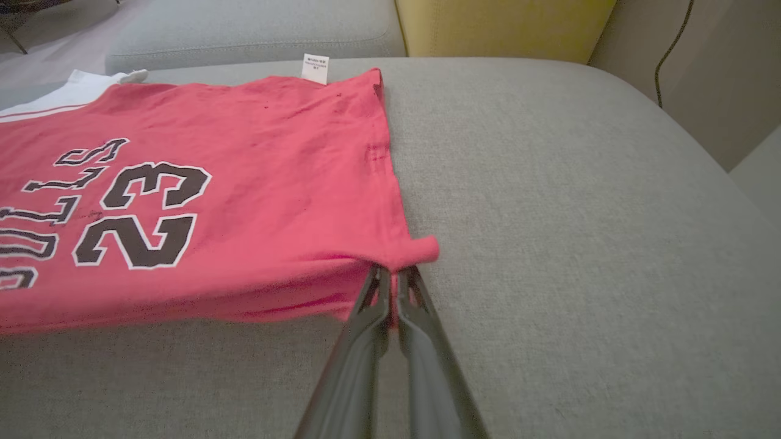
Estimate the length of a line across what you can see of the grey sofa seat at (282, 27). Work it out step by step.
Physical span: about 53.4 cm
Edges: (116, 38), (398, 21)
Apparent span = sqrt((398 - 116)^2 + (38 - 21)^2) = 283 px
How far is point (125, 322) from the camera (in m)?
0.17
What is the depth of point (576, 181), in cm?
23.8
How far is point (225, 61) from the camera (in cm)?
51.2
